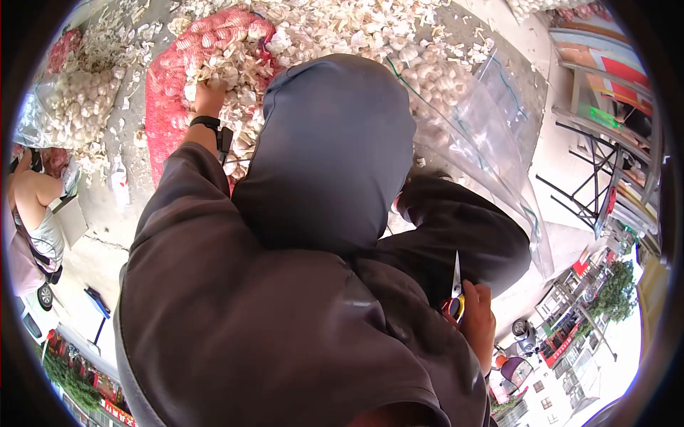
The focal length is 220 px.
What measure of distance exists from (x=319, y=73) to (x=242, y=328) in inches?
7.97

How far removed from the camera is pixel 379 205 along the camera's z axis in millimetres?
232

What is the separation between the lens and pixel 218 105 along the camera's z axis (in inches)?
14.88

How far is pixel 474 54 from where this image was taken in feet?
1.71

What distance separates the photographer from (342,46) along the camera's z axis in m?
0.46

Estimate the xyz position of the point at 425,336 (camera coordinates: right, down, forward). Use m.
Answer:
(0.094, 0.139, 0.205)

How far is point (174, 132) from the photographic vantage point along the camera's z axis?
45.7cm

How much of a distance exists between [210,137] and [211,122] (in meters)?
0.04

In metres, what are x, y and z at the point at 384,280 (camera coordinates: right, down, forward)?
(0.050, 0.079, 0.244)

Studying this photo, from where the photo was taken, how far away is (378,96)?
16.1cm

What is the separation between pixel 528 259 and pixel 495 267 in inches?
3.74

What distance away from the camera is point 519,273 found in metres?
0.32

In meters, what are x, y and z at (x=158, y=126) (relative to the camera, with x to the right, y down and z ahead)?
(-0.502, -0.235, 0.408)

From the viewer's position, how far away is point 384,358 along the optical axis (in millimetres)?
130

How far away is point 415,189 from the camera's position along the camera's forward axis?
0.68 m
